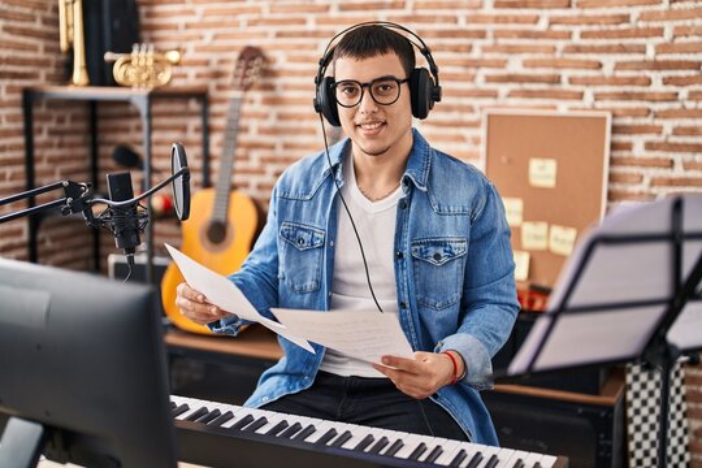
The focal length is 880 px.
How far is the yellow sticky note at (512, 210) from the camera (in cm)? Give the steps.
Opposite edges: (511, 197), (518, 226)
Actual span ≈ 11.3 cm
Apparent span = √((518 − 511)² + (226 − 197)²) = 30 px
Depth = focal length × actual span ÷ apparent span = 880 × 11.3 ÷ 30 = 331.5 cm
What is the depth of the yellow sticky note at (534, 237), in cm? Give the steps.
Opposite edges: (534, 221), (534, 250)
Actual span ≈ 10.6 cm
Apparent span = 250 − 221 = 29 px
Depth = focal length × actual span ÷ apparent span = 880 × 10.6 ÷ 29 = 321.7 cm
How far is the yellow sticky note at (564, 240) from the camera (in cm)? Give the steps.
Opposite edges: (562, 226), (562, 255)
Actual span ≈ 10.9 cm
Apparent span = 255 − 226 = 29 px
Depth = focal length × actual span ÷ apparent span = 880 × 10.9 ÷ 29 = 330.8 cm
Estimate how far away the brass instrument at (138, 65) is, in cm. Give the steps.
Opposite edges: (104, 56), (180, 61)
Actual span ≈ 31.0 cm
Apparent span = √((180 − 104)² + (61 − 56)²) = 76 px
Depth = focal length × actual span ÷ apparent span = 880 × 31.0 ÷ 76 = 358.9 cm
